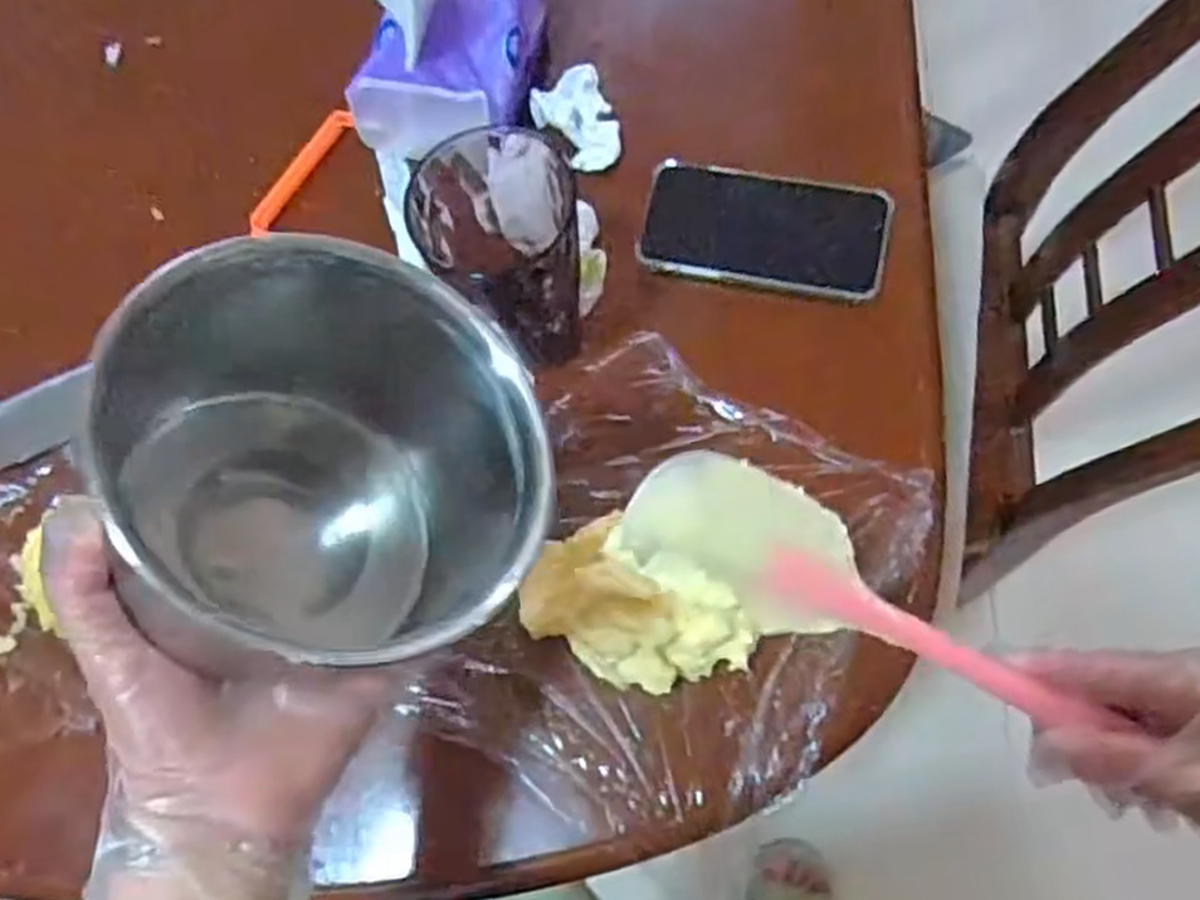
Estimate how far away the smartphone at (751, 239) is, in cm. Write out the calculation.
Opposite edges: (646, 215), (886, 249)
Real size parallel to the image plane ≈ 15.4 cm
Size in the image = √((886 − 646)² + (249 − 215)²) = 242 px
Focal length ≈ 920 px
Distance from the camera = focal length × real size ÷ size in the image = 920 × 15.4 ÷ 242 = 58.5 cm
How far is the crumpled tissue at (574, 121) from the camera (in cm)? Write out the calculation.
Opposite edges: (563, 71), (606, 170)
Real size parallel to the image plane ≈ 7.1 cm
Size in the image = √((606 − 563)² + (170 − 71)²) = 108 px
Distance from the camera = focal length × real size ÷ size in the image = 920 × 7.1 ÷ 108 = 60.5 cm
